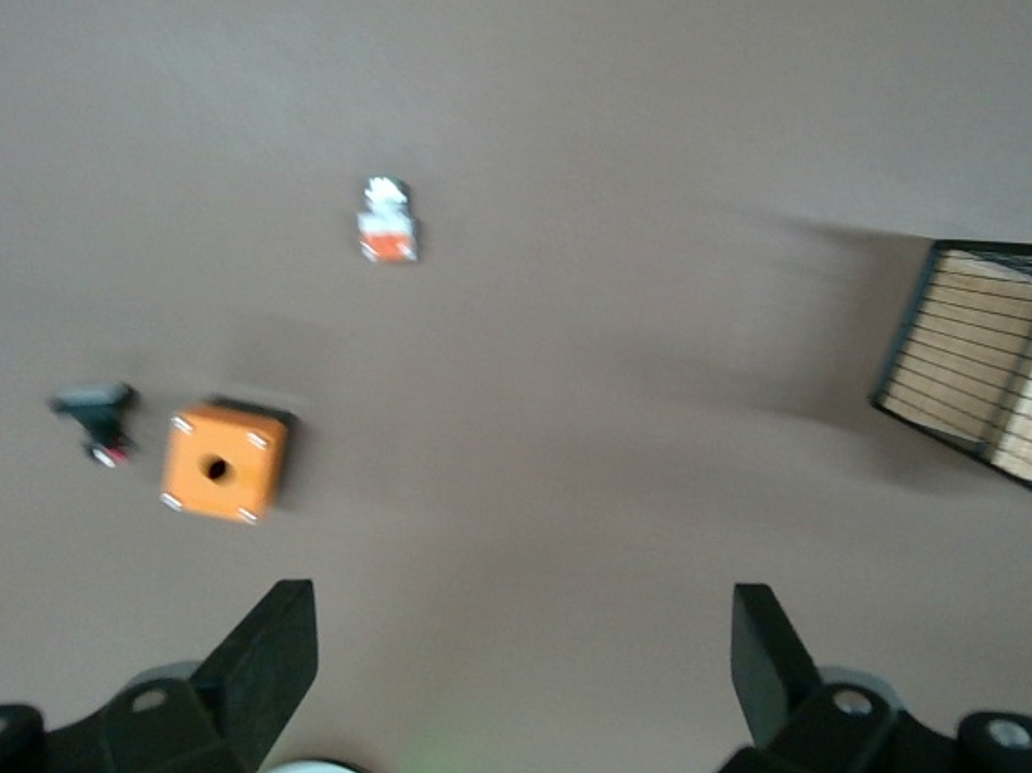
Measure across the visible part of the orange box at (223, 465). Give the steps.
Physical size ≈ 9.2 cm
Edges: (215, 517), (235, 403)
Size in pixels = √((235 − 215)² + (517 − 403)²) = 116 px
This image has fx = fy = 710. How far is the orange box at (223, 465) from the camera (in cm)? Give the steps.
Depth = focal length × physical size ÷ size in pixels = 710 × 9.2 ÷ 116 = 56.3 cm
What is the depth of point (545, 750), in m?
0.692
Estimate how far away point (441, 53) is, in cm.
56.2
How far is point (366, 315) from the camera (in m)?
0.599
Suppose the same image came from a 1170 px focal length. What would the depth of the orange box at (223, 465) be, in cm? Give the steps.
Depth = focal length × physical size ÷ size in pixels = 1170 × 9.2 ÷ 116 = 92.8 cm
